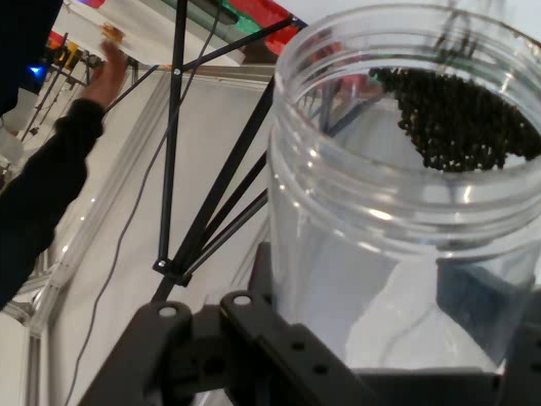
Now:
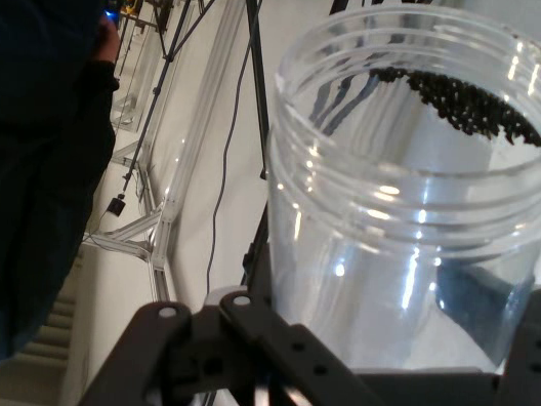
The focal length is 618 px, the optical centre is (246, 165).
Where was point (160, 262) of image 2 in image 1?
[38, 329]
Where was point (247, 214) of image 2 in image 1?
[139, 294]
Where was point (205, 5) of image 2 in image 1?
[139, 77]
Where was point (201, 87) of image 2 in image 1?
[119, 155]
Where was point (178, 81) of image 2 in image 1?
[98, 144]
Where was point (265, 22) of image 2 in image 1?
[193, 107]
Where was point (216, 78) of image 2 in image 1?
[136, 149]
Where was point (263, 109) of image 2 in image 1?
[167, 200]
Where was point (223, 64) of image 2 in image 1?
[146, 136]
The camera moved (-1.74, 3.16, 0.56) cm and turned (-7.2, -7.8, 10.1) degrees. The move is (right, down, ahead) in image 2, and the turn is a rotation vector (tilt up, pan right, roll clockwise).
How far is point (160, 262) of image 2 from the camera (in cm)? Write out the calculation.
Same point in image 1: (38, 329)
Lens distortion: small
Corrected for the turn = (38, 329) rotated by (7.2, 7.8, -10.1) degrees = (155, 269)
Shift in y = 269 - 262 = 7 px, too small to triangulate
Depth by eye ≈ 379.8 cm
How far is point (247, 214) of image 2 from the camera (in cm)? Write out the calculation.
Same point in image 1: (139, 294)
Lens distortion: small
Corrected for the turn = (139, 294) rotated by (7.2, 7.8, -10.1) degrees = (242, 223)
Shift in y = 223 - 214 = 9 px, too small to triangulate
Depth by eye ≈ 236.3 cm
